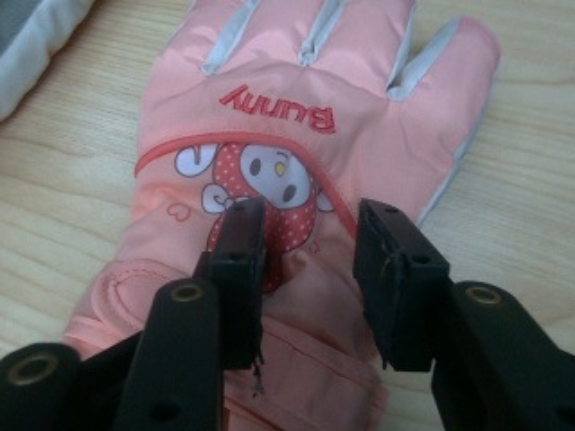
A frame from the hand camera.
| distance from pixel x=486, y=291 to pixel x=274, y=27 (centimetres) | 10.4 |
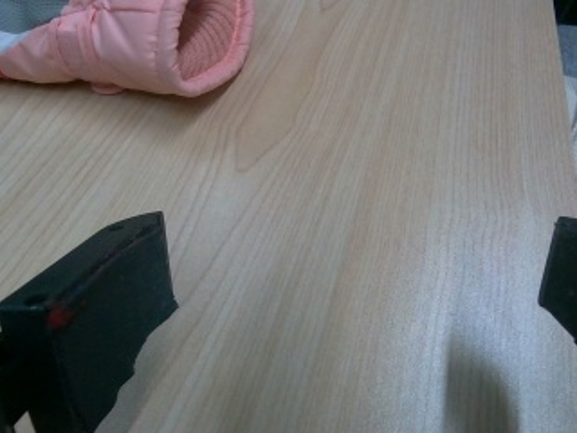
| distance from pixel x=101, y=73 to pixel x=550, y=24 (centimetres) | 23.1 |
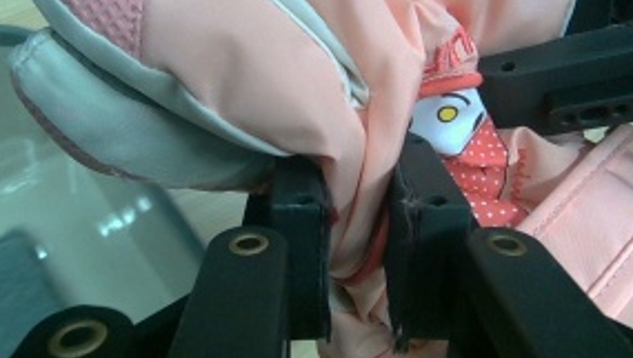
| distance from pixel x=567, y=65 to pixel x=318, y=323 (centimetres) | 6.6 |
